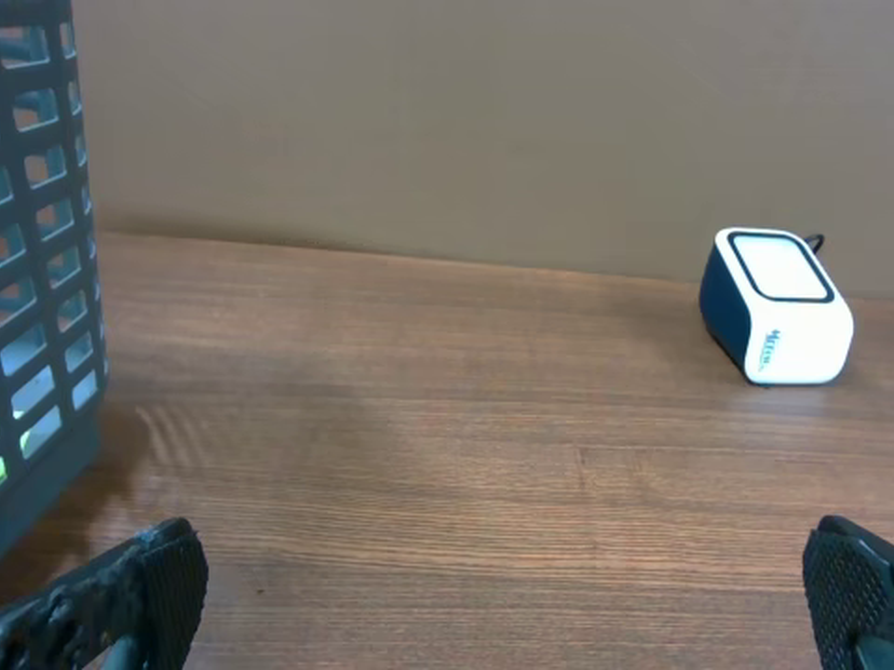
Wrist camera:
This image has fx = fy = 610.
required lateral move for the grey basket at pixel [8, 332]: Left
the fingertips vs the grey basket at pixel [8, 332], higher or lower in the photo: Lower
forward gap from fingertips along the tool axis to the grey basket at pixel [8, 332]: 15.4 cm
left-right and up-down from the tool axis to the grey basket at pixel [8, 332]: 20.9 cm left and 3.6 cm down
